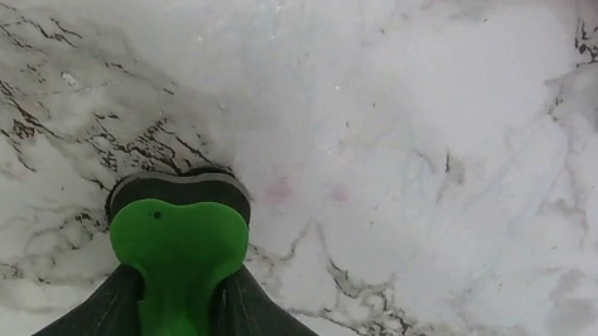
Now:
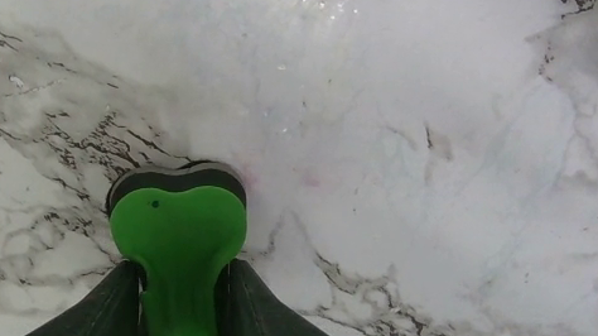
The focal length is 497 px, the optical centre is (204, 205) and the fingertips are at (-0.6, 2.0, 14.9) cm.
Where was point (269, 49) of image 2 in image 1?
[326, 70]
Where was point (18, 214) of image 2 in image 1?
[47, 213]
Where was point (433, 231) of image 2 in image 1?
[433, 245]
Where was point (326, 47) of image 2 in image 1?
[377, 73]
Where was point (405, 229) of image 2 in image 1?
[411, 242]
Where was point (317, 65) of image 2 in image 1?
[366, 89]
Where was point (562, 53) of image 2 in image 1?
[569, 97]
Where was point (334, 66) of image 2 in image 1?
[381, 92]
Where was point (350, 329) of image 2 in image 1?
[345, 328]
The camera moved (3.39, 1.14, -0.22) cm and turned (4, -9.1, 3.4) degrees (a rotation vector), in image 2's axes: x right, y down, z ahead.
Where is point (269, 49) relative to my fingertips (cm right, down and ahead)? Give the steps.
Same point in image 1: (326, 70)
Lens distortion: small
Corrected for the turn = (326, 70) rotated by (-4, 9.1, -3.4) degrees = (403, 91)
Parallax in x = 403 - 269 = 134 px
Pixels from centre = 403 - 204 = 199 px
Depth = (focal length · move right - pixels from centre · move ahead) / parallax = (497 · 3.39 - 199 · (-0.22)) / 134 = (1684.83 - (-43.78)) / 134 = 1728.61 / 134 = 12.9 cm
Right of the camera = (x - centre x) · depth / focal length = (269 - 204) · 12.9 / 497 = 1.7 cm
Down from the camera = (y - centre y) · depth / focal length = (49 - 205) · 12.9 / 497 = -4.0 cm
From the fingertips = (right, down, depth) - fingertips = (1.7, -4.0, 12.9) - (-0.6, 2.0, 14.9) = (2.3, -6.0, -2.0) cm
Between the fingers? no
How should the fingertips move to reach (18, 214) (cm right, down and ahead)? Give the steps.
Same point in image 1: (47, 213)
Lens distortion: small
Corrected for the turn = (47, 213) rotated by (-4, 9.1, -3.4) degrees = (132, 254)
Parallax in x = 132 - 18 = 114 px
Pixels from centre = 132 - 204 = -72 px
Depth = (focal length · move right - pixels from centre · move ahead) / parallax = (497 · 3.39 - (-72) · (-0.22)) / 114 = (1684.83 - 15.84) / 114 = 1668.99 / 114 = 14.6 cm
Right of the camera = (x - centre x) · depth / focal length = (18 - 204) · 14.6 / 497 = -5.5 cm
Down from the camera = (y - centre y) · depth / focal length = (214 - 205) · 14.6 / 497 = 0.3 cm
From the fingertips = (right, down, depth) - fingertips = (-5.5, 0.3, 14.6) - (-0.6, 2.0, 14.9) = (-4.9, -1.7, -0.3) cm
Between the fingers? maybe
